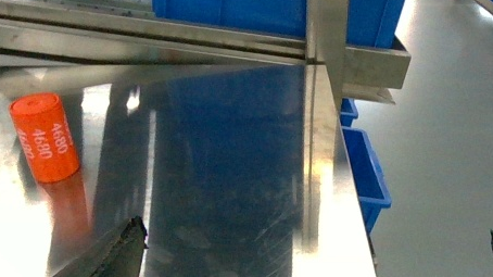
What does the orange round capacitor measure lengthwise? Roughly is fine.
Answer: about 92 mm
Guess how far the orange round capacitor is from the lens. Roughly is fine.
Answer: about 417 mm
